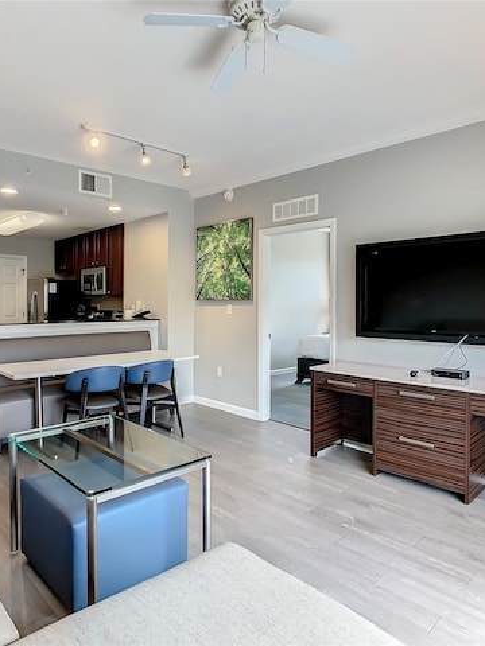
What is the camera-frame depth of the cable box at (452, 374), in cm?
314.1
